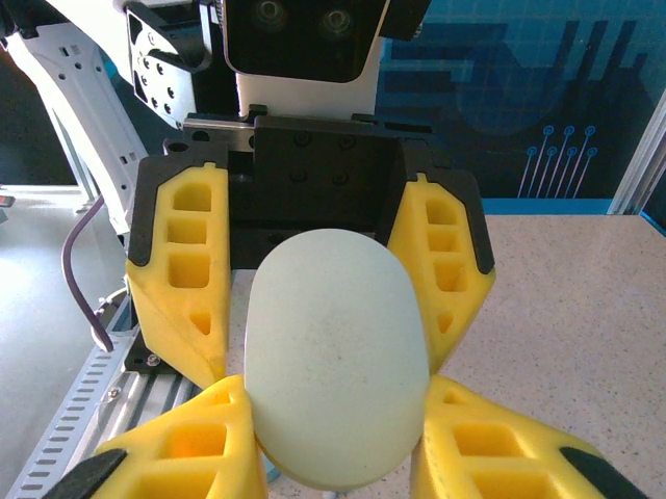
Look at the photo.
> distance from camera to the spot at pixel (470, 204)?
[a] 21.9 cm
[b] 5.4 cm
[c] 13.7 cm
[d] 8.6 cm
[c]
> distance from camera to the spot at pixel (466, 101)?
[a] 69.0 cm
[b] 116.0 cm
[a]
> distance from camera to the spot at pixel (568, 43)?
[a] 63.4 cm
[b] 30.0 cm
[a]
> distance from camera to the spot at pixel (230, 33)?
[a] 10.9 cm
[b] 5.9 cm
[a]
> distance from camera to the spot at pixel (24, 356)?
[a] 48.3 cm
[b] 9.1 cm
[c] 27.7 cm
[d] 15.9 cm
[a]
> distance from camera to the spot at pixel (358, 166)?
[a] 9.2 cm
[b] 15.3 cm
[b]
> Work out how far the spot at pixel (415, 75) is from the camera's viewpoint.
[a] 120.3 cm
[b] 217.0 cm
[c] 66.7 cm
[c]
